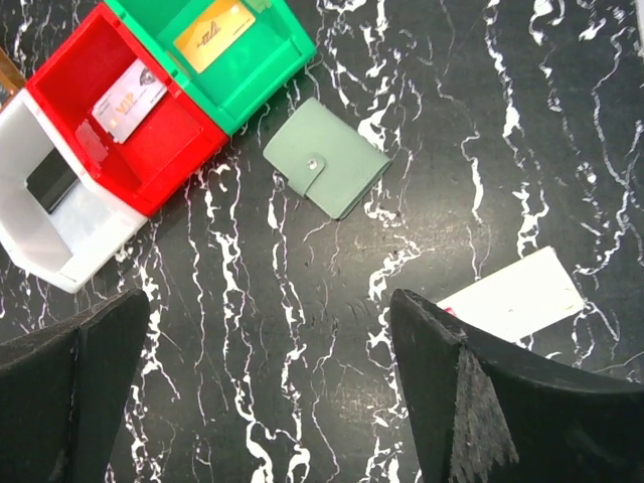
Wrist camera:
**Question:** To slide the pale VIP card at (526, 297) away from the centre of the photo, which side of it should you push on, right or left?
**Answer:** left

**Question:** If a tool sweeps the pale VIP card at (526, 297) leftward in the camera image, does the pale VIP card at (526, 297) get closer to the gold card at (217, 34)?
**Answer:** yes

